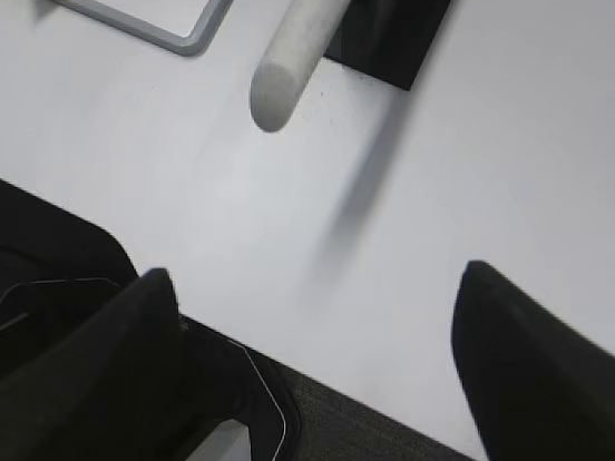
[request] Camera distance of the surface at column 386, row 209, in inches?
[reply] 13.2
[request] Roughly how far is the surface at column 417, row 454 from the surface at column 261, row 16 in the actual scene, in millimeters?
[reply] 826
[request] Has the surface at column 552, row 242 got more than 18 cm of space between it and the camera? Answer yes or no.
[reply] yes
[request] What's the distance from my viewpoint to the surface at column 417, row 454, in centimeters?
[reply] 95.8
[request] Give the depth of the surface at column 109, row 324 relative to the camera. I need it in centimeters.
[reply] 9.4
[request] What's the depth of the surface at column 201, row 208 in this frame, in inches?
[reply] 13.5
